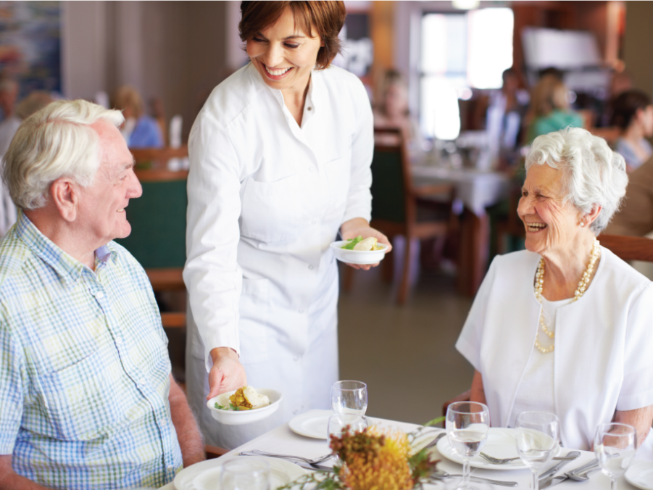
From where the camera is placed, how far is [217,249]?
1.75 meters

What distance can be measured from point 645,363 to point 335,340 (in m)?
0.88

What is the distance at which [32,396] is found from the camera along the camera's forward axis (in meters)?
1.35

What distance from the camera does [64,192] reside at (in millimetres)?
1430

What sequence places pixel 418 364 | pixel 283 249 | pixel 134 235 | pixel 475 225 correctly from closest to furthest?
pixel 283 249 < pixel 134 235 < pixel 418 364 < pixel 475 225

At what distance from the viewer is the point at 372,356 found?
438cm

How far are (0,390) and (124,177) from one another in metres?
0.49

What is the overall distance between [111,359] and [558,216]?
111 cm

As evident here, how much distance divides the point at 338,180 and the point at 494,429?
0.84 m

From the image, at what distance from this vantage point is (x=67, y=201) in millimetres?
1438

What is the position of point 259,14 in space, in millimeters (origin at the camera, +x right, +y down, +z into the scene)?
(-156, -533, 1679)

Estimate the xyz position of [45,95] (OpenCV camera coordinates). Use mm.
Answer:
(-1996, -1062, 5144)

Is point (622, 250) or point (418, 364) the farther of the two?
point (418, 364)

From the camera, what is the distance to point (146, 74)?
9343mm

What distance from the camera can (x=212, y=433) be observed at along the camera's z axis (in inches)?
79.4

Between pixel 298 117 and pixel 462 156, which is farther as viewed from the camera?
pixel 462 156

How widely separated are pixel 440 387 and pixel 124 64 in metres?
6.89

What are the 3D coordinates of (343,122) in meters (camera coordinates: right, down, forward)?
(0.05, -0.35, 2.05)

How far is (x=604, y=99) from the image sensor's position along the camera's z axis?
417 inches

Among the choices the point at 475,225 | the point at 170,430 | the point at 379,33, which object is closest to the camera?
the point at 170,430

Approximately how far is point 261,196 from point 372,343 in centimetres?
290

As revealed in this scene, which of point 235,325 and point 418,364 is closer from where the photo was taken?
point 235,325

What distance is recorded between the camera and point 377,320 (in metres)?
5.17
